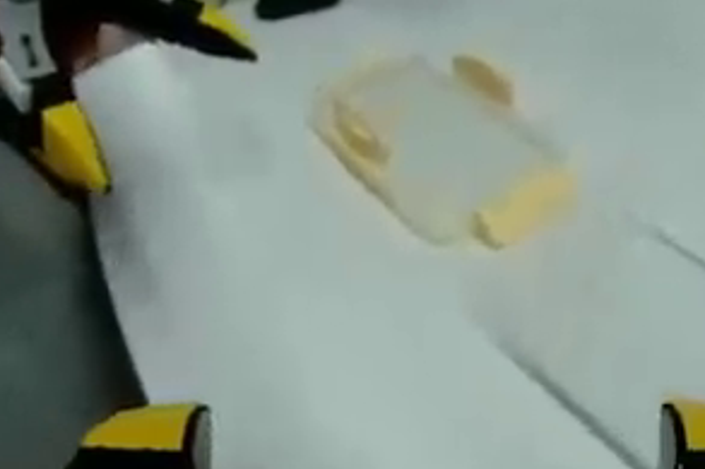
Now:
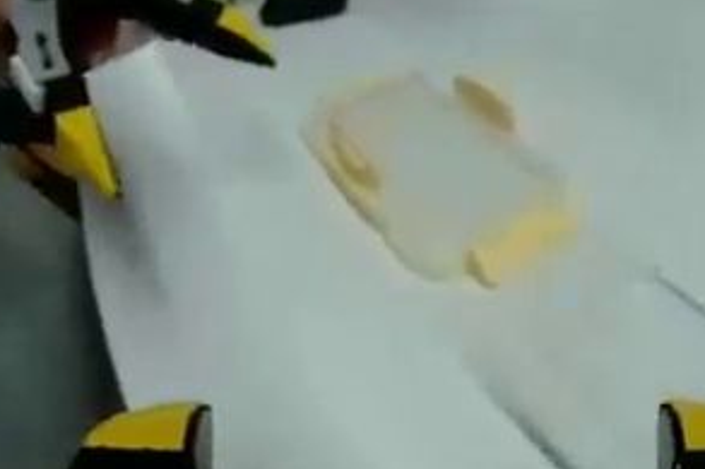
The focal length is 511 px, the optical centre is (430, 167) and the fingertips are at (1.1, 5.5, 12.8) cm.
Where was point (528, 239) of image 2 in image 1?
[532, 203]
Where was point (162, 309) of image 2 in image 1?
[152, 303]
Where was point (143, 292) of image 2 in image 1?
[135, 284]
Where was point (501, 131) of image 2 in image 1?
[501, 105]
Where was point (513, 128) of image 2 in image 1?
[512, 103]
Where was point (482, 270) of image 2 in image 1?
[489, 232]
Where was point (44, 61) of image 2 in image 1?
[29, 60]
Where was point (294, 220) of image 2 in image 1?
[300, 197]
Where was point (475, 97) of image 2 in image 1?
[474, 75]
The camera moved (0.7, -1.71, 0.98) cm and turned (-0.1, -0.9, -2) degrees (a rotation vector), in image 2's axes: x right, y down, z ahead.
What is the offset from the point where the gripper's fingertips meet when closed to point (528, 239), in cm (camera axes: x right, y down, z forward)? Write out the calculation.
Same point in image 1: (532, 203)
Lens distortion: small
Corrected for the turn = (532, 203) rotated by (0.1, 0.9, 2) degrees = (539, 206)
Shift in y = 206 - 239 = -33 px
Pixels from centre = 206 - 167 = 39 px
Depth = (focal length * move down - pixels from centre * move ahead) / shift = (511 * (-1.71) - 39 * 0.98) / (-33) = (-873.81 - 38.22) / (-33) = -912.03 / (-33) = 27.6 cm
Right of the camera ≈ 5.4 cm
Down from the camera ≈ 4.0 cm
Offset = (right, down, depth) - fingertips = (5.4, 4.0, 27.6) - (1.1, 5.5, 12.8) = (4.3, -1.5, 14.8) cm
Between the fingers? no
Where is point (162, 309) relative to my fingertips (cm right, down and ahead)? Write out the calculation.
Same point in image 1: (152, 303)
Lens distortion: too large to triangulate
Estimated depth ≈ 24.6 cm
Right of the camera ≈ -14.8 cm
Down from the camera ≈ 7.8 cm
Offset = (right, down, depth) - fingertips = (-14.8, 7.8, 24.6) - (1.1, 5.5, 12.8) = (-15.9, 2.3, 11.8) cm
Between the fingers? no
